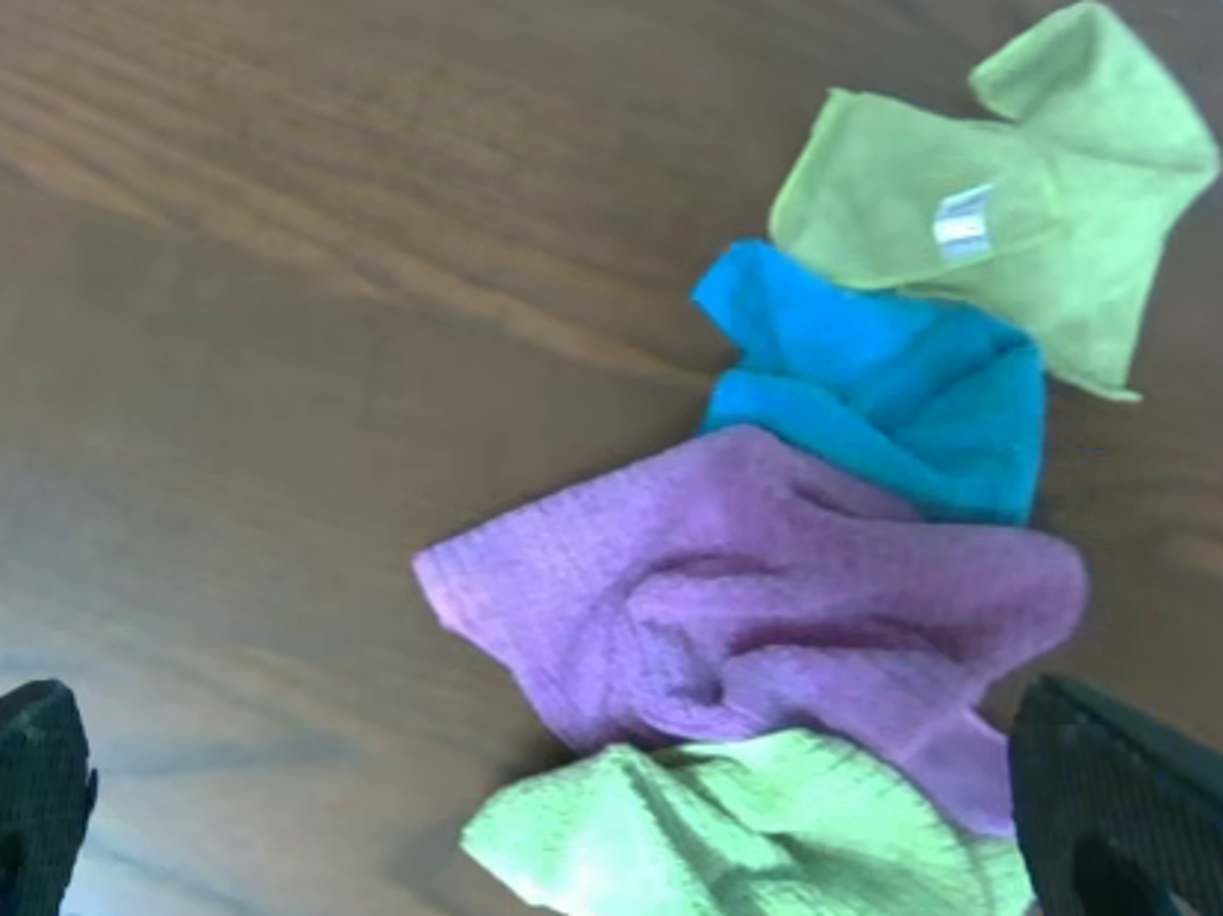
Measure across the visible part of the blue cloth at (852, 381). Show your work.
True size ≈ 12.9 cm
Edges: (744, 349), (1040, 439)
Apparent size = √((1040 - 744)² + (439 - 349)²) = 309 px
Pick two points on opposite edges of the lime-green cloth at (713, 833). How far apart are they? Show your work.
True size ≈ 17.9 cm
Edges: (467, 833), (962, 833)
Apparent size = 962 - 467 = 495 px
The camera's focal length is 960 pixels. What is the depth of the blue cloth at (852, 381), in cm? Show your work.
Distance = focal length × true size / apparent size = 960 × 12.9 / 309 = 40.1 cm
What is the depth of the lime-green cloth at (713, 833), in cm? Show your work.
Distance = focal length × true size / apparent size = 960 × 17.9 / 495 = 34.7 cm
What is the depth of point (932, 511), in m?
0.379
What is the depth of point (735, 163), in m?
0.464
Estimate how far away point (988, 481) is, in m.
0.385
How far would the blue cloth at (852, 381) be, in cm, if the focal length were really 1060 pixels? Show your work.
Distance = focal length × true size / apparent size = 1060 × 12.9 / 309 = 44.3 cm
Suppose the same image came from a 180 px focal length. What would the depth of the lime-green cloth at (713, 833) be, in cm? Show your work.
Distance = focal length × true size / apparent size = 180 × 17.9 / 495 = 6.5 cm
